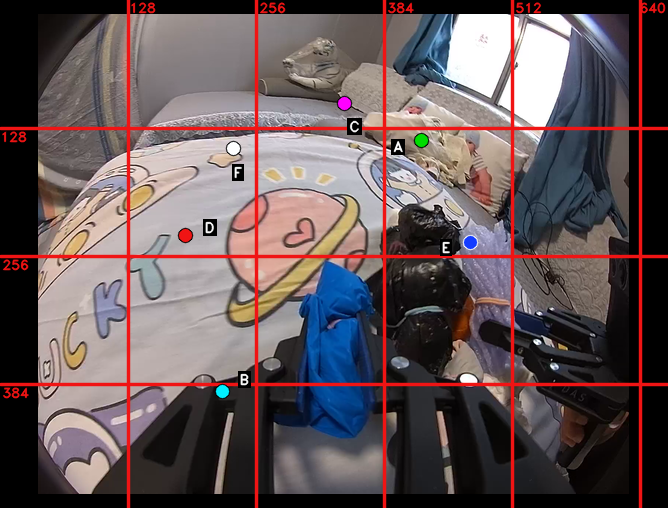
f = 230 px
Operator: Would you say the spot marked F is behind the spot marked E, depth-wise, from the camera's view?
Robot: Yes.
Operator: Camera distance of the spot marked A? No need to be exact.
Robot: 82cm.
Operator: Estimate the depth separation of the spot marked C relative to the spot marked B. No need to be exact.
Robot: 159cm.
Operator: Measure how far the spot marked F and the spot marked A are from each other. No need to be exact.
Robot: 82cm.
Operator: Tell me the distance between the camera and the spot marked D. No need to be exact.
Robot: 18cm.
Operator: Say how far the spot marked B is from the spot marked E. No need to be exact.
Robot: 20cm.
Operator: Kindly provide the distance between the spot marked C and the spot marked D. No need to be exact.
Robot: 205cm.
